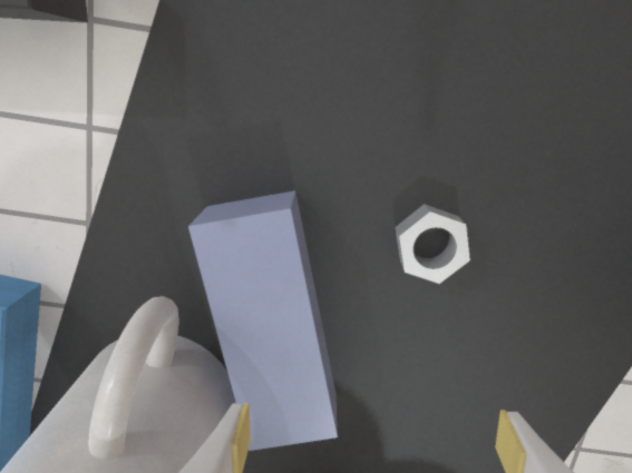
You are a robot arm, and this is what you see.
In this image, the block at [268, 317] sits on the gripper's left.
To be in line with the nut at [437, 263], the fingertips should slide 0.029 m right.
Relative to the gripper, the mug at [108, 462] is on the left.
The block at [268, 317] appears at a camera distance of 0.198 m.
The horizontal offset in the image from the tool tip to pixel [117, 337] is 0.107 m left.
The alignment correction needed for pixel [623, 431] in the end effector's frame is 0.124 m right and 0.066 m down.
